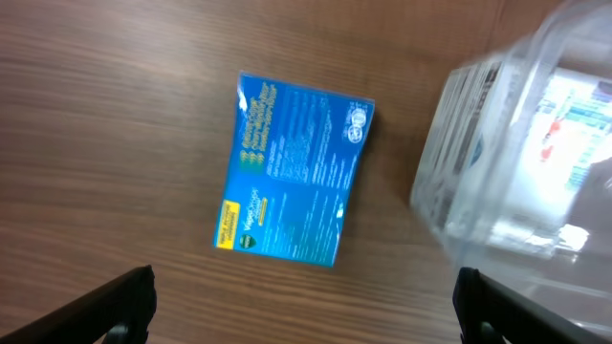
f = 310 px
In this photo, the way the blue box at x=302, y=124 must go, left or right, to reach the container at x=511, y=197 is right.
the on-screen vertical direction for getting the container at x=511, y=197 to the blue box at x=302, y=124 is up
